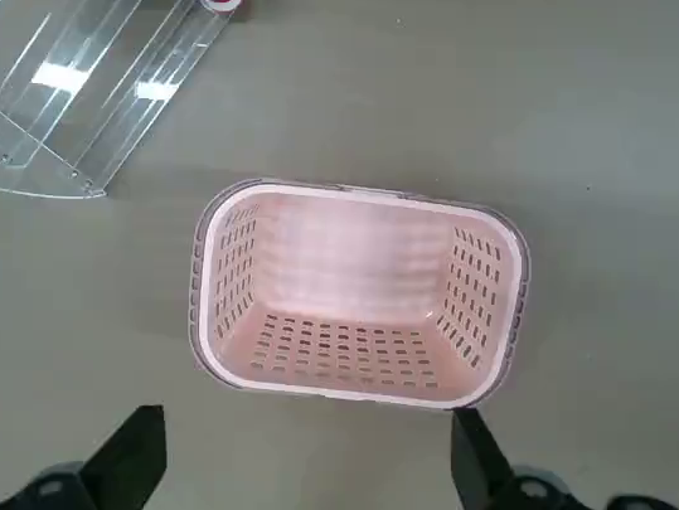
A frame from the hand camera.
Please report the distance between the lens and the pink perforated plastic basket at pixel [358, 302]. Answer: 61.6 cm
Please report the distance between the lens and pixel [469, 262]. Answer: 53.7 cm
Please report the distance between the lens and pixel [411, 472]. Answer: 67.5 cm
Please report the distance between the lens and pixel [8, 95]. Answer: 55.2 cm
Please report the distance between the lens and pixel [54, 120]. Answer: 56.1 cm
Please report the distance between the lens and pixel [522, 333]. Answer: 63.6 cm
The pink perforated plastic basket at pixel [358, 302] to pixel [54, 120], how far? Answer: 41.8 cm
